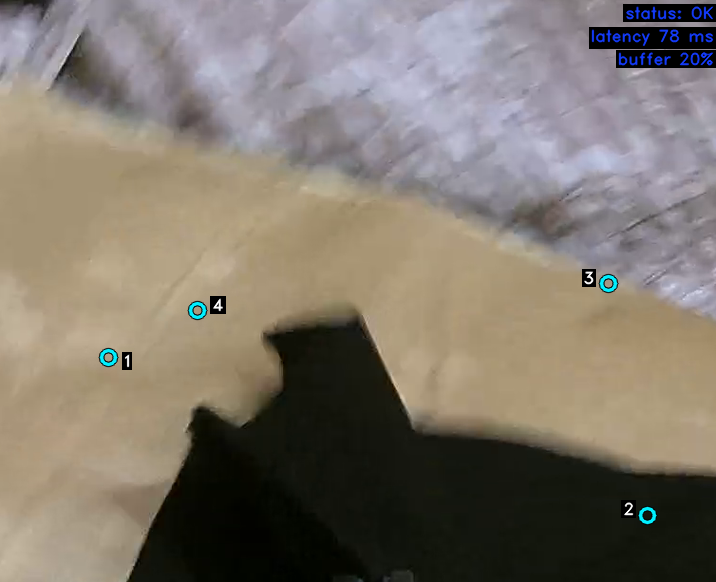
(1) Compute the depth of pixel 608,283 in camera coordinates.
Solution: around 452 mm
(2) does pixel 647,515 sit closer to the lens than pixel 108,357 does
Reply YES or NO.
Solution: YES
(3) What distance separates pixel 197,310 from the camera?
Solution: around 291 mm
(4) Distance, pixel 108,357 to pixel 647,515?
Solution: around 241 mm
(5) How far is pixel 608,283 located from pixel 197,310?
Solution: around 328 mm
